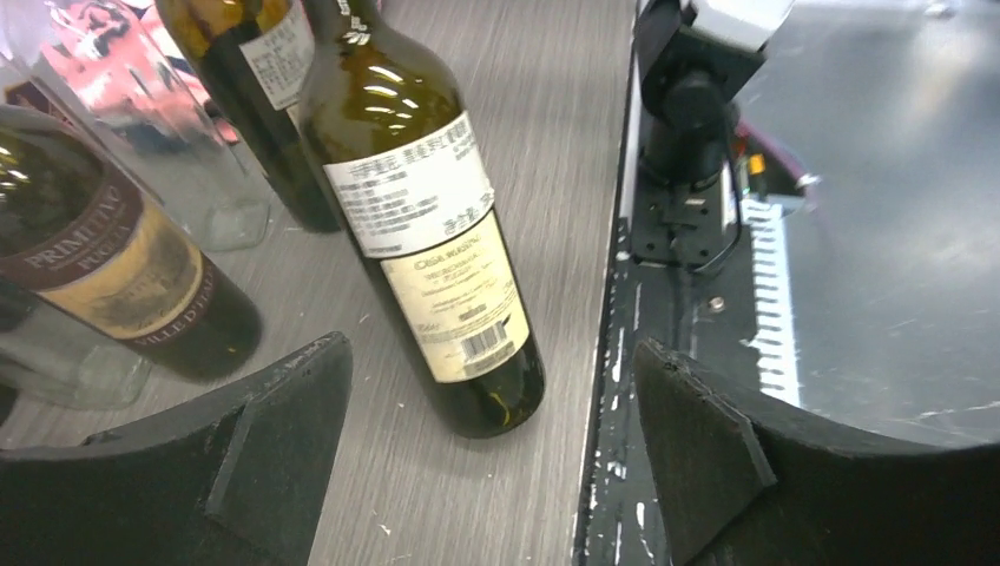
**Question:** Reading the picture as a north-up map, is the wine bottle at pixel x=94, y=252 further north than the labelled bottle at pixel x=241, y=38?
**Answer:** no

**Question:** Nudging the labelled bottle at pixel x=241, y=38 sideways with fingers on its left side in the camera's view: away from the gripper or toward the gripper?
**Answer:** toward the gripper

